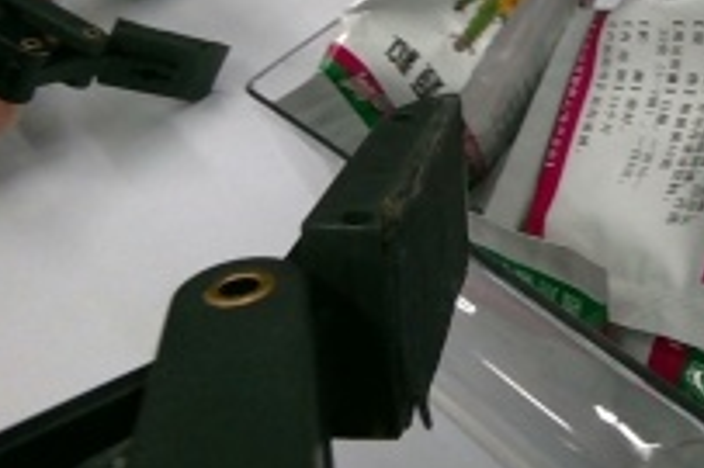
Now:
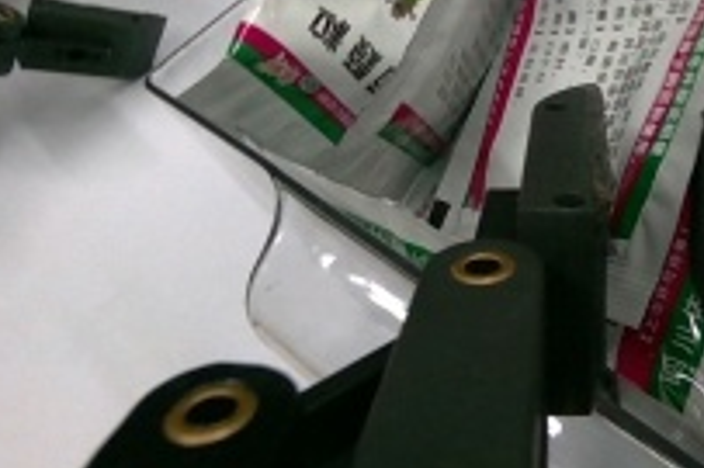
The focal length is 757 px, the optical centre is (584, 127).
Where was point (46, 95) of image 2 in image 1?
[114, 111]
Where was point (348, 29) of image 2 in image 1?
[417, 57]
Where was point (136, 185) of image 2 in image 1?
[190, 196]
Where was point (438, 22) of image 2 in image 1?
[497, 57]
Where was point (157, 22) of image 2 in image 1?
[221, 50]
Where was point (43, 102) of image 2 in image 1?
[110, 117]
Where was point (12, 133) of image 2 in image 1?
[80, 143]
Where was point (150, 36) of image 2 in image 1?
[214, 62]
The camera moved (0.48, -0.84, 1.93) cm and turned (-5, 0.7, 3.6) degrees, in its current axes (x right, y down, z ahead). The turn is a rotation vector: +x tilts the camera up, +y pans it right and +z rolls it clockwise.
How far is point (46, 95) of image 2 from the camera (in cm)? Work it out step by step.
Match in image 1: (114, 111)
Lens distortion: small
Corrected for the turn = (114, 111) rotated by (5, -0.7, -3.6) degrees = (97, 75)
Disparity in x = 97 - 46 = 51 px
Pixels from centre = 97 - 584 = -487 px
Depth = (focal length * move right - pixels from centre * move ahead) / disparity = (757 * 0.48 - (-487) * 1.93) / 51 = (363.36 - (-939.91)) / 51 = 1303.27 / 51 = 25.6 cm
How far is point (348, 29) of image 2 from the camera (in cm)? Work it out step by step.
Match in image 1: (417, 57)
Lens distortion: small
Corrected for the turn = (417, 57) rotated by (5, -0.7, -3.6) degrees = (399, 1)
Disparity in x = 399 - 348 = 51 px
Pixels from centre = 399 - 584 = -185 px
Depth = (focal length * move right - pixels from centre * move ahead) / disparity = (757 * 0.48 - (-185) * 1.93) / 51 = (363.36 - (-357.05)) / 51 = 720.41 / 51 = 14.1 cm
